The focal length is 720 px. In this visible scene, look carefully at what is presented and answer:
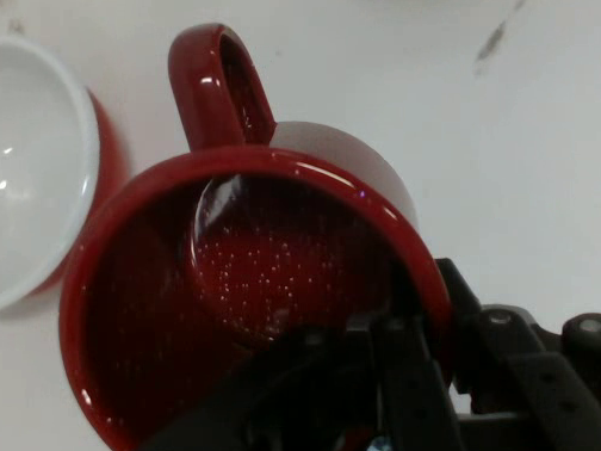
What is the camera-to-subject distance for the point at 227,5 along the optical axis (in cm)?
41.4

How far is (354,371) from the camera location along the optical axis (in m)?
0.14

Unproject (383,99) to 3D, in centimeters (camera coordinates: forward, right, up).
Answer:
(36.8, 4.2, 6.5)

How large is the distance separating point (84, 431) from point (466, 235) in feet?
0.75

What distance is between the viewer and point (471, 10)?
1.179 ft

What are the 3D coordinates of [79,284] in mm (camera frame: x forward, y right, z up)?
(178, -54, -14)

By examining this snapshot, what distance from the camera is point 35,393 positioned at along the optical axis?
408 millimetres

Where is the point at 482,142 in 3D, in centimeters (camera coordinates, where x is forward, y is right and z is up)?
(34.5, 8.7, 4.0)

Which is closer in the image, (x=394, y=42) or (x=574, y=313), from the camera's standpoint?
(x=574, y=313)

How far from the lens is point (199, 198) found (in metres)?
0.23

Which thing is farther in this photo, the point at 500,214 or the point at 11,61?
the point at 11,61

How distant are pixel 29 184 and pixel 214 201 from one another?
23.6 centimetres

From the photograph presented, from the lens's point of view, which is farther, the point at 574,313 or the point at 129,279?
the point at 574,313

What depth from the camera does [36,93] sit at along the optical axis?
0.41m

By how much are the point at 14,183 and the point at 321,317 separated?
266mm

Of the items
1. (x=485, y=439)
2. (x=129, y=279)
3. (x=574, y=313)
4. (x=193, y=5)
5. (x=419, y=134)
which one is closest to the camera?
(x=485, y=439)

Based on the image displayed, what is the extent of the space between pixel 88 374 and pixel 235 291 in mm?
58

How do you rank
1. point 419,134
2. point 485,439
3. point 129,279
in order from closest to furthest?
point 485,439
point 129,279
point 419,134

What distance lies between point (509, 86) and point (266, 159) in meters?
0.22

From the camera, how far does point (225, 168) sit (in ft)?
0.53

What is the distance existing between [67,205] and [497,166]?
0.23 m

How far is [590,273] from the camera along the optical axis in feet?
1.03

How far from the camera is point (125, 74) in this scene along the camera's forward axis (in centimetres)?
42.8
